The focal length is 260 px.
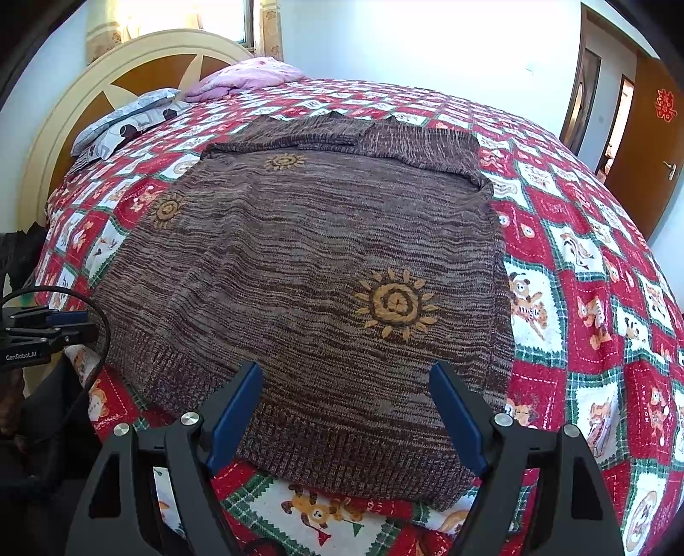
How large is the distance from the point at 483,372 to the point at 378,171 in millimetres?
226

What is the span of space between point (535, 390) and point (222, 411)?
0.585 ft

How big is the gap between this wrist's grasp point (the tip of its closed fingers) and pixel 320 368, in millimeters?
25

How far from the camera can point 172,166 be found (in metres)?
0.321

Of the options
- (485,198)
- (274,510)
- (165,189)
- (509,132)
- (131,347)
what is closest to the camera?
(274,510)

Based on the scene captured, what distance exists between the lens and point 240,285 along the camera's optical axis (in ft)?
0.588

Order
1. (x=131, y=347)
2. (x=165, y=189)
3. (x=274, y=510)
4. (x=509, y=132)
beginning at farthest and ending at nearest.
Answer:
(x=509, y=132) → (x=165, y=189) → (x=131, y=347) → (x=274, y=510)

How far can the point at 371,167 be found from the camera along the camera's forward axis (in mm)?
272

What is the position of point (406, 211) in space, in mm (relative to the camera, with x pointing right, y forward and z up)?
(56, 223, 74)

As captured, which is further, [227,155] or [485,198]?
[227,155]

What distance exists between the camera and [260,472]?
0.127 meters

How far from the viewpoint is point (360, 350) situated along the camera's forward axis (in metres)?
0.152

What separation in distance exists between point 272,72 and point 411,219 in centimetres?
144.2

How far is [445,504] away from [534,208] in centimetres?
32.3

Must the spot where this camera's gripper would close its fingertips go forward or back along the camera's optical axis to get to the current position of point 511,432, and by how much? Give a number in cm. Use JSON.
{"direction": "back", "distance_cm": 7.0}

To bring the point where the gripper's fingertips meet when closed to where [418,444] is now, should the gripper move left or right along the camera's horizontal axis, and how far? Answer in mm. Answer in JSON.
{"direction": "right", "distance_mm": 40}

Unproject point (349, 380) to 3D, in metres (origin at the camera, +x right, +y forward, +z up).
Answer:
(0.003, 0.144, -0.049)

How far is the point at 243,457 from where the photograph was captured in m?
0.130

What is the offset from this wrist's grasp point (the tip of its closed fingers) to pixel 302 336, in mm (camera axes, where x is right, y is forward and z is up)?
(-27, 29, 11)

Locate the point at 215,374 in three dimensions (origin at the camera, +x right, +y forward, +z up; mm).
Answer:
(-81, 146, -50)

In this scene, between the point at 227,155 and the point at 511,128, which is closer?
the point at 227,155

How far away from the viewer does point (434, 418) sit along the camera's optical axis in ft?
0.425

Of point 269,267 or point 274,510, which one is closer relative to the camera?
point 274,510

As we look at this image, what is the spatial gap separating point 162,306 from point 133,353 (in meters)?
0.046

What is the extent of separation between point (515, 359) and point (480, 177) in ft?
0.716

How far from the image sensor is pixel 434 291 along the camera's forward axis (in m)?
0.173

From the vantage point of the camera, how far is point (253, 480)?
0.123 m
